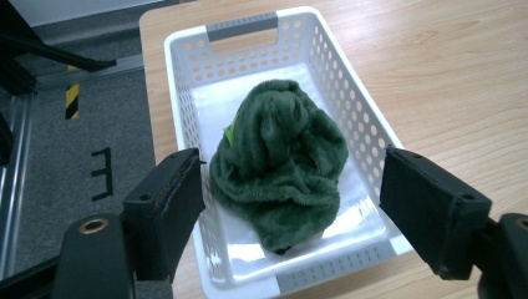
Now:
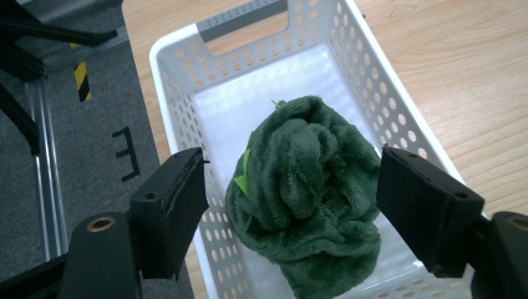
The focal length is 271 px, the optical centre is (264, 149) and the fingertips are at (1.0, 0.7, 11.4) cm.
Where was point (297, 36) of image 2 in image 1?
[282, 52]
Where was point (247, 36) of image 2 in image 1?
[243, 47]
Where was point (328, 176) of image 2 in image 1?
[299, 145]
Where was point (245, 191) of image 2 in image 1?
[231, 141]
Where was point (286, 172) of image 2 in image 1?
[267, 115]
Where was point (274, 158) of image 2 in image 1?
[258, 106]
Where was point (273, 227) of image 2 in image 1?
[250, 172]
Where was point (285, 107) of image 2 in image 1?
[270, 81]
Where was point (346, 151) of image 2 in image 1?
[315, 126]
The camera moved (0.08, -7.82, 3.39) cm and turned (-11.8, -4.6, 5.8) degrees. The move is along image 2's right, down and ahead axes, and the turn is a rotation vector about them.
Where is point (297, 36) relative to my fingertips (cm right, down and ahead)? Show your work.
Same point in image 1: (282, 52)
Lens distortion: small
With the camera's turn undone = (282, 52) rotated by (11.8, 4.6, -5.8) degrees = (293, -21)
Shift in y = -21 - 36 = -57 px
Pixels from centre = -21 - 149 = -170 px
Depth = (focal length × move down - pixels from centre × move ahead) / shift = (271 × (-7.82) - (-170) × 3.39) / (-57) = (-2119.22 - (-576.3)) / (-57) = -1542.92 / (-57) = 27.1 cm
Right of the camera = (x - centre x) × depth / focal length = (297 - 264) × 27.1 / 271 = 3.3 cm
Down from the camera = (y - centre y) × depth / focal length = (36 - 149) × 27.1 / 271 = -11.3 cm
From the fingertips = (right, down, depth) - fingertips = (3.3, -11.3, 27.1) - (1.0, 0.7, 11.4) = (2.3, -12.0, 15.7) cm
Between the fingers? no
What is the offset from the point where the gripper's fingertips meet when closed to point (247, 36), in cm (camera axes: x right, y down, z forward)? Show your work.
Same point in image 1: (243, 47)
Lens distortion: small
With the camera's turn undone = (243, 47) rotated by (11.8, 4.6, -5.8) degrees = (250, -20)
Shift in y = -20 - 36 = -56 px
Pixels from centre = -20 - 149 = -169 px
Depth = (focal length × move down - pixels from centre × move ahead) / shift = (271 × (-7.82) - (-169) × 3.39) / (-56) = (-2119.22 - (-572.91)) / (-56) = -1546.31 / (-56) = 27.6 cm
Right of the camera = (x - centre x) × depth / focal length = (247 - 264) × 27.6 / 271 = -1.7 cm
Down from the camera = (y - centre y) × depth / focal length = (36 - 149) × 27.6 / 271 = -11.5 cm
From the fingertips = (right, down, depth) - fingertips = (-1.7, -11.5, 27.6) - (1.0, 0.7, 11.4) = (-2.7, -12.2, 16.2) cm
Between the fingers? no
